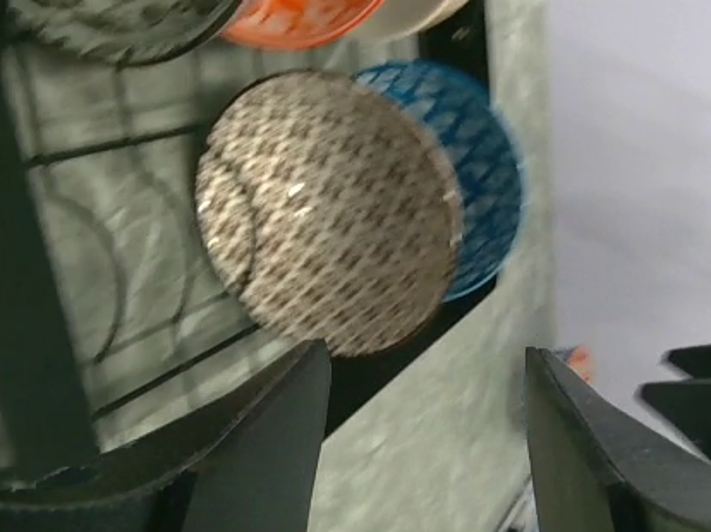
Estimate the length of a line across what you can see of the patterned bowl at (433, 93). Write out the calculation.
True size ≈ 10.4 cm
Edge pixels: (416, 60), (499, 267)
Size in pixels = sqrt((499 - 416)^2 + (267 - 60)^2) = 223 px
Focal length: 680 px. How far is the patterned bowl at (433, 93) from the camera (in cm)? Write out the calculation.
Depth = focal length * true size / size in pixels = 680 * 10.4 / 223 = 31.7 cm
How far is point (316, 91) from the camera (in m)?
0.264
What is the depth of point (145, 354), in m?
0.278
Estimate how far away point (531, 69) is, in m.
0.634
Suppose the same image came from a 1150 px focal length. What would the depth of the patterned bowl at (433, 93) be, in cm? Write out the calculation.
Depth = focal length * true size / size in pixels = 1150 * 10.4 / 223 = 53.6 cm
